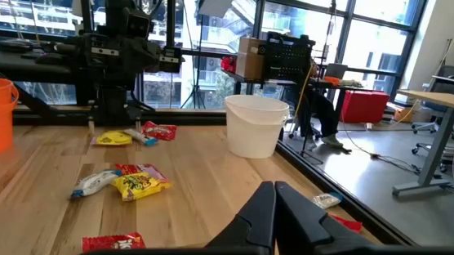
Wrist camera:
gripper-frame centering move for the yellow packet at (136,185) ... left by 18.2 centimeters; down by 13.4 centimeters
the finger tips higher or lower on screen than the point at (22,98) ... lower
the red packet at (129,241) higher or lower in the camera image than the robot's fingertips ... lower
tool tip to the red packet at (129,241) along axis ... 14.7 centimeters
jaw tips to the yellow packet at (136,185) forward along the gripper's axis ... 25.1 centimeters
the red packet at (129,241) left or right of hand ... left
